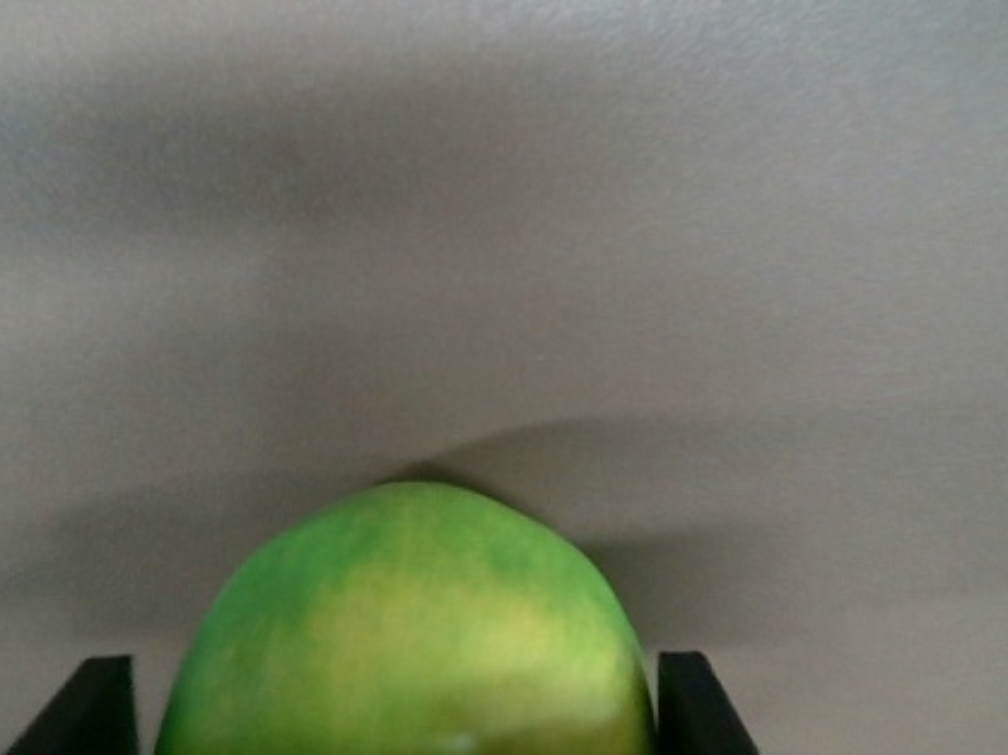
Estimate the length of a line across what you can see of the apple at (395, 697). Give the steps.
Real span ≈ 6.9 cm
Opposite edges: (172, 697), (647, 697)
Apparent span = 647 - 172 = 475 px
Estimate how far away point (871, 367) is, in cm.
16.8
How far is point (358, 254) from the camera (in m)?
0.166
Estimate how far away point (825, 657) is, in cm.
18.7
